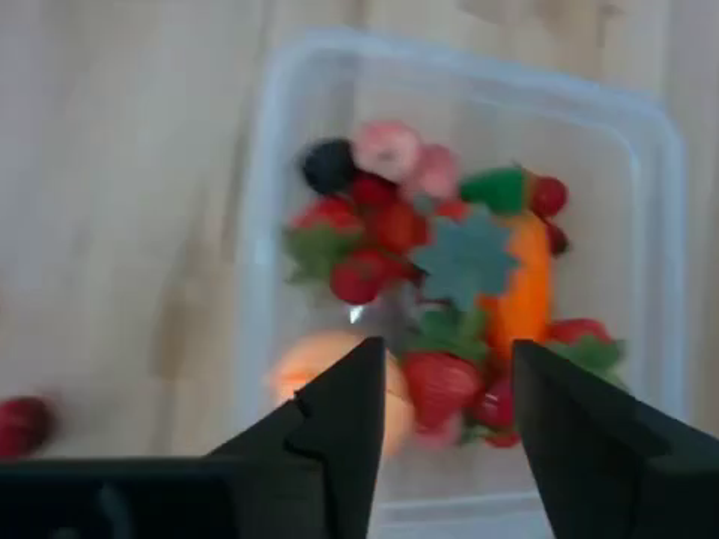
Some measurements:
**Question:** how far forward along the gripper's axis is the orange carrot at (523, 300) relative to the finger tips
A. 104 mm
B. 216 mm
**Answer:** A. 104 mm

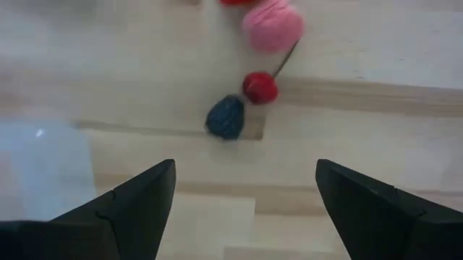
**Question:** how far forward along the gripper's axis is the dark berry relative to the finger tips
A. 167 mm
B. 79 mm
C. 37 mm
D. 354 mm
**Answer:** C. 37 mm

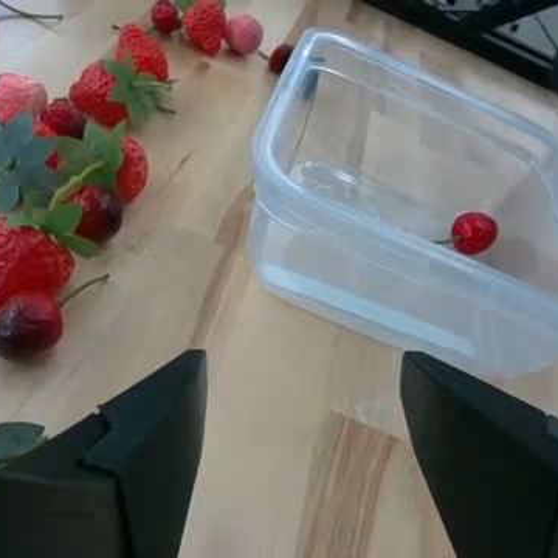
**Question:** how far forward along the gripper's axis is the tupperware relative to the finger tips
A. 248 mm
B. 540 mm
C. 1176 mm
D. 2564 mm
**Answer:** A. 248 mm

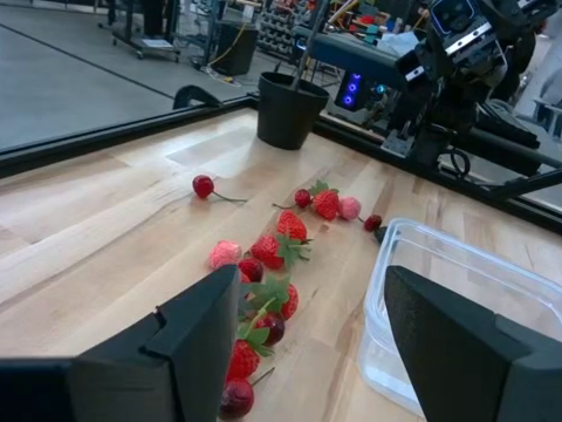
**Question:** how far forward along the gripper's axis is the berries at (269, 253) relative to the finger tips
A. 197 mm
B. 133 mm
**Answer:** A. 197 mm

